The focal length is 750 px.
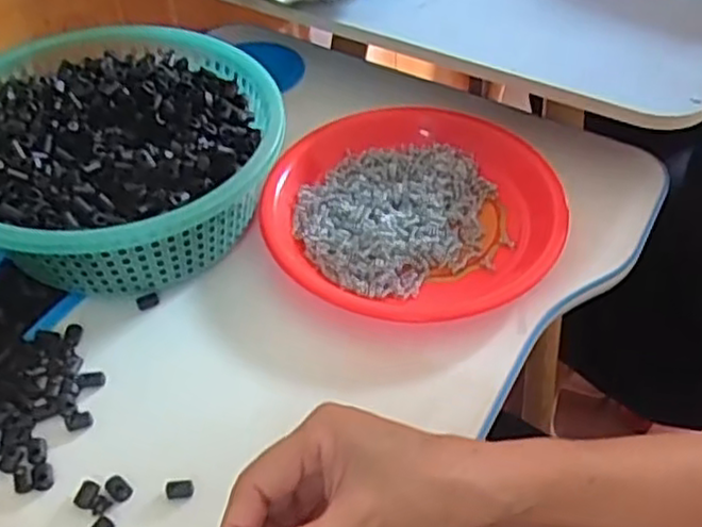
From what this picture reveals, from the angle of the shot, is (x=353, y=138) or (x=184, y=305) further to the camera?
(x=353, y=138)

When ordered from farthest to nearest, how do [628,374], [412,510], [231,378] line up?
[628,374] → [231,378] → [412,510]

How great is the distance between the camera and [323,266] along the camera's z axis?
55.4 centimetres

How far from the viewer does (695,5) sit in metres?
0.735

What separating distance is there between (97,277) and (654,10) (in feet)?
1.916

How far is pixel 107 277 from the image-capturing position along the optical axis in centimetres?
52.8

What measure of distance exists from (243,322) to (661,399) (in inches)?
25.56

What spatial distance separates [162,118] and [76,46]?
0.126m

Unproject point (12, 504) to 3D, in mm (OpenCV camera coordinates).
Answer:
(-196, 140, 452)

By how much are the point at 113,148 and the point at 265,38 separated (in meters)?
0.293

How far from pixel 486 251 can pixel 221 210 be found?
0.199 meters

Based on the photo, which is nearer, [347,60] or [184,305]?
[184,305]

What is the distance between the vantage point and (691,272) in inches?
30.58

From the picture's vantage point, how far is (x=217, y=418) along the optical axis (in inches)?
19.04

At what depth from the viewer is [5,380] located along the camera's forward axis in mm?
504

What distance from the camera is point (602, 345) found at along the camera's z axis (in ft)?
2.934

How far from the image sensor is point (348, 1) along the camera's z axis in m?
0.677

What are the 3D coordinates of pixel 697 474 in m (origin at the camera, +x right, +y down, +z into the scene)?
(0.167, 0.102, 0.345)

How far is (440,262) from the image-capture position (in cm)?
55.6

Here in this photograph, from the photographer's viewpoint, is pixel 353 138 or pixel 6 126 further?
pixel 353 138

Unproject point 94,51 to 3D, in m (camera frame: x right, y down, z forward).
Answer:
(-0.210, -0.174, 0.651)

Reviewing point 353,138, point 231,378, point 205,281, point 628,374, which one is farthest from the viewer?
point 628,374

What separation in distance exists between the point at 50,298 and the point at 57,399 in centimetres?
10.1
